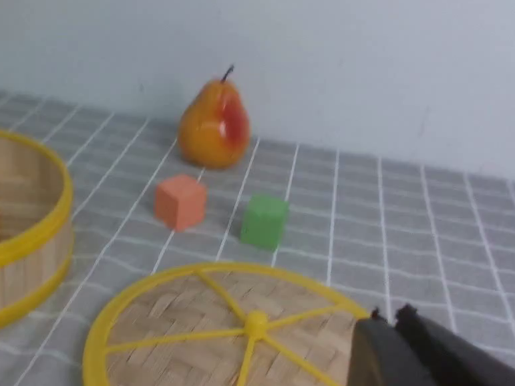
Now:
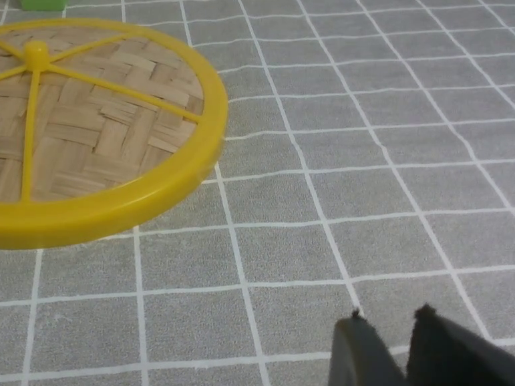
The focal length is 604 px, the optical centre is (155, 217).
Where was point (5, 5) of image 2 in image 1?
[225, 231]
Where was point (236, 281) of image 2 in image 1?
out of view
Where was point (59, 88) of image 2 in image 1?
[268, 362]
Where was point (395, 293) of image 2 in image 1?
out of view
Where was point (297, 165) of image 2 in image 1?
out of view
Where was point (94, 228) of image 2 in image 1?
out of view
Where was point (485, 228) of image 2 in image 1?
out of view
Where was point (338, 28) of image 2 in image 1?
out of view
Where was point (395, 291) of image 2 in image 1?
out of view
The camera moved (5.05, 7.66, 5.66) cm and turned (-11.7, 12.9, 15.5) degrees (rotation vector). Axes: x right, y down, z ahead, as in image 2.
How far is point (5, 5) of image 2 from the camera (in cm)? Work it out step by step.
Match in image 1: (225, 231)
Lens distortion: small
With the camera's turn undone = (225, 231) rotated by (11.7, -12.9, -15.5) degrees = (74, 106)
Disparity in y = 106 - 5 = 101 px
Pixels from centre = 106 - 217 = -111 px
Depth = (focal length * move down - pixels from centre * move ahead) / disparity = (604 * 7.66 - (-111) * 5.66) / 101 = (4626.64 - (-628.26)) / 101 = 5254.9 / 101 = 52.0 cm
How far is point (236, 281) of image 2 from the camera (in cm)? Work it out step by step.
Match in image 1: out of view, so can't triangulate
Estimated depth: about 28.6 cm
